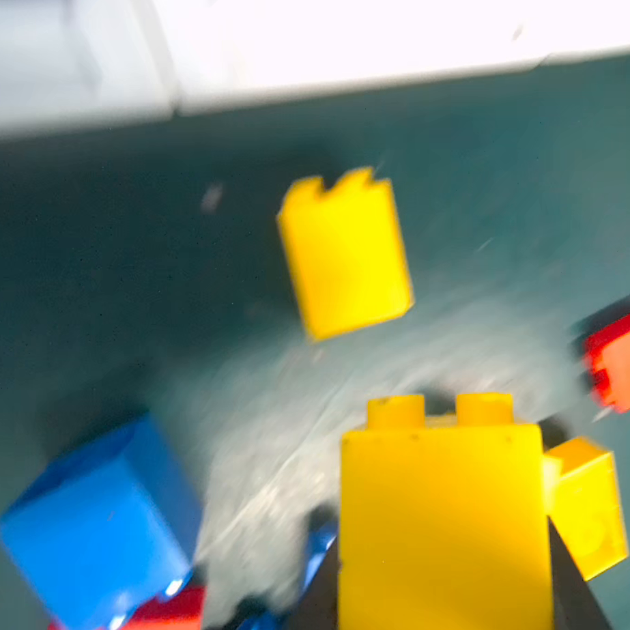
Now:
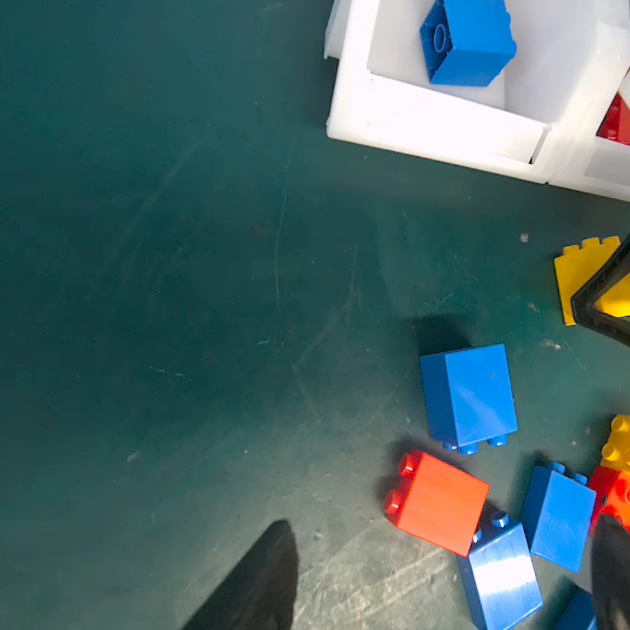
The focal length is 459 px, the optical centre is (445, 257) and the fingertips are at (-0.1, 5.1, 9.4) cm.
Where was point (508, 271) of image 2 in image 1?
[195, 265]
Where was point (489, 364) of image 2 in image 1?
[97, 508]
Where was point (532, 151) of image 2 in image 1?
[74, 68]
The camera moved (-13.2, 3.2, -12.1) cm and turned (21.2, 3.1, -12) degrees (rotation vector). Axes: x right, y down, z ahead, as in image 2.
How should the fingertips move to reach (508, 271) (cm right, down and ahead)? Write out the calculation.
Match in image 1: (195, 265)
Lens distortion: small
With the camera's turn undone = (195, 265) rotated by (-21.2, -3.1, 12) degrees = (132, 384)
Disparity in x = 132 − 508 = -376 px
Pixels from centre = 132 − 445 = -313 px
Depth = (focal length × move right − pixels from centre × move ahead) ÷ disparity = (459 × (-13.2) − (-313) × (-12.1)) ÷ (-376) = (-6058.8 − 3787.3) ÷ (-376) = -9846.1 ÷ (-376) = 26.2 cm
Right of the camera = (x − centre x) × depth ÷ focal length = (508 − 445) × 26.2 ÷ 459 = 3.6 cm
Down from the camera = (y − centre y) × depth ÷ focal length = (271 − 257) × 26.2 ÷ 459 = 0.8 cm
Offset = (right, down, depth) − fingertips = (3.6, 0.8, 26.2) − (-0.1, 5.1, 9.4) = (3.7, -4.3, 16.8) cm
Between the fingers? no
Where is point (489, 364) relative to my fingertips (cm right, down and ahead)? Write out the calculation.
Match in image 1: (97, 508)
Lens distortion: small
With the camera's turn undone = (97, 508) rotated by (-21.2, -3.1, 12) degrees = (-151, 696)
Disparity in x = -151 − 489 = -640 px
Pixels from centre = -151 − 445 = -596 px
Depth = (focal length × move right − pixels from centre × move ahead) ÷ disparity = (459 × (-13.2) − (-596) × (-12.1)) ÷ (-640) = (-6058.8 − 7211.6) ÷ (-640) = -13270.4 ÷ (-640) = 20.7 cm
Right of the camera ≈ 2.0 cm
Down from the camera ≈ 4.5 cm
Offset = (right, down, depth) − fingertips = (2.0, 4.5, 20.7) − (-0.1, 5.1, 9.4) = (2.1, -0.6, 11.3) cm
Between the fingers? no
